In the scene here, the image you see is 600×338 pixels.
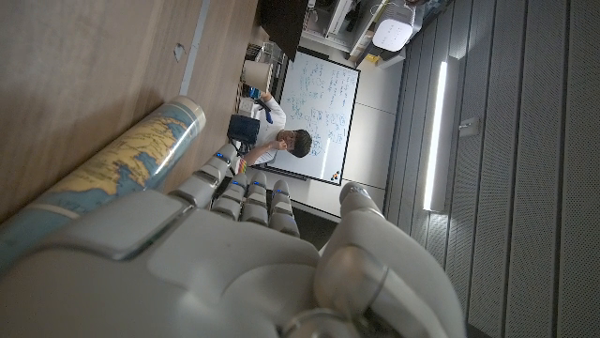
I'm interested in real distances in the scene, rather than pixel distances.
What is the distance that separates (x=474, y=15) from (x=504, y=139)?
1130 millimetres

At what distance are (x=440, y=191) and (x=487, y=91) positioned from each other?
0.746 metres

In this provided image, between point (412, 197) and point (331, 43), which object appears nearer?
point (412, 197)

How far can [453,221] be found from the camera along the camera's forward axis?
1.587 metres

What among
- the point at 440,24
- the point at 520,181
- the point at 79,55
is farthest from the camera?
the point at 440,24

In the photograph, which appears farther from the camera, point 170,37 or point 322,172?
point 322,172

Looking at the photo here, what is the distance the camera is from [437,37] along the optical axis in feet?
7.107

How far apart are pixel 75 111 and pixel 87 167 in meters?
0.031

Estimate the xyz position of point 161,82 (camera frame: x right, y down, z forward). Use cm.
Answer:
(-12.9, -8.1, 20.0)

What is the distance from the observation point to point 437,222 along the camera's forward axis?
1719 mm

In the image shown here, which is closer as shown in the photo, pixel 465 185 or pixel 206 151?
pixel 206 151

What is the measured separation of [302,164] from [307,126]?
0.371 meters

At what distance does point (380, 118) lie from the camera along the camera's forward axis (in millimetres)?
2529

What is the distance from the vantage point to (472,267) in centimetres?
138.5

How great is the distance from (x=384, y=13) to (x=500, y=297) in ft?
6.725

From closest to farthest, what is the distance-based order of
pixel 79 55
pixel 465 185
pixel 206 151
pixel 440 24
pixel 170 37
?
pixel 79 55 → pixel 170 37 → pixel 206 151 → pixel 465 185 → pixel 440 24

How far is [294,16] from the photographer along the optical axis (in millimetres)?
774

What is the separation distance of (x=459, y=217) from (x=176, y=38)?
76.06 inches

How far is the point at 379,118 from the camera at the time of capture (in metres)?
2.527

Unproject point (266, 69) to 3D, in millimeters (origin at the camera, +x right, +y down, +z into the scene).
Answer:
(-91, -298, 644)

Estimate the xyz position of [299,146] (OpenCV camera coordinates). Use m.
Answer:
(0.029, -0.201, 1.664)

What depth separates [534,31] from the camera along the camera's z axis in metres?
1.315

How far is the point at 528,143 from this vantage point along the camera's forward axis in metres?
1.231
